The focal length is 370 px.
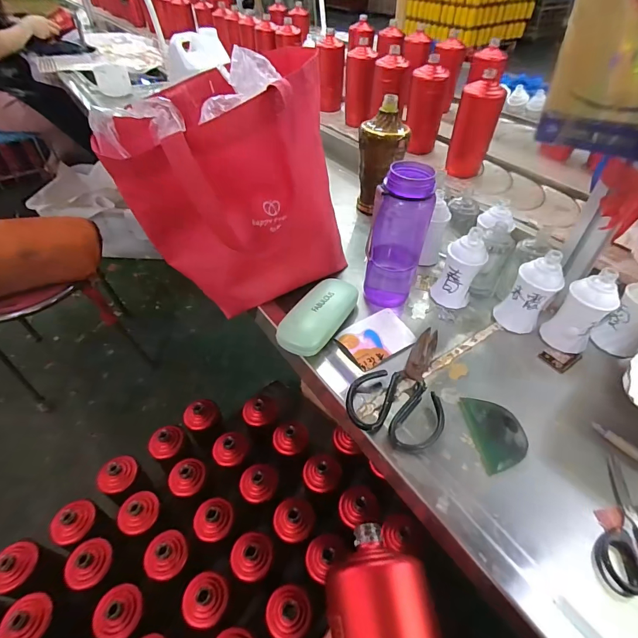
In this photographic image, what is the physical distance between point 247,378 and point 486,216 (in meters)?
0.958

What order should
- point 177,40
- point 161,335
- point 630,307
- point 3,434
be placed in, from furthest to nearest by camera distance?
point 161,335 > point 3,434 > point 177,40 > point 630,307

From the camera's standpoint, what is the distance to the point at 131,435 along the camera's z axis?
3.864 feet

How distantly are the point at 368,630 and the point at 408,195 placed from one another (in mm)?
424

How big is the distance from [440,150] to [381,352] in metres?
0.674

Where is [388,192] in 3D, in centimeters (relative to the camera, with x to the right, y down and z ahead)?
(8.4, -15.3, 44.8)

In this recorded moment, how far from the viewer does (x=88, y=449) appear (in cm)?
105.1

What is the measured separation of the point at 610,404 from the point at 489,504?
0.220 metres

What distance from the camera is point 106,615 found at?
60.6 centimetres

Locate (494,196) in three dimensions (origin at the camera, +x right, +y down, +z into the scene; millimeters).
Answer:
(369, -257, 782)

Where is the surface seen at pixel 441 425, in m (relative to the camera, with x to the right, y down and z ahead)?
(0.135, 0.118, 0.412)

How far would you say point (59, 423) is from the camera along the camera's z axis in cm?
109.4

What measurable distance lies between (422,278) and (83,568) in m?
0.772

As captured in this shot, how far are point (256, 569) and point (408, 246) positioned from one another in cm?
62.7

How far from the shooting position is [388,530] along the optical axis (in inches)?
27.72

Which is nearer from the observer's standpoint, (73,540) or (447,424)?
(447,424)

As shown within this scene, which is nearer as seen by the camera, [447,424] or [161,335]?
[447,424]

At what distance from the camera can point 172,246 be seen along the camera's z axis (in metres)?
0.499

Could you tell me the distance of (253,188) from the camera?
0.436m

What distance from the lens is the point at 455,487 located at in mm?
371

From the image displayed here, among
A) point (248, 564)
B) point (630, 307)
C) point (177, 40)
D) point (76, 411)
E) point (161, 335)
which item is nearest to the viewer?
point (630, 307)

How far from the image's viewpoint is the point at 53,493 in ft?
3.254

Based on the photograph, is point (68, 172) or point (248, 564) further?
point (68, 172)
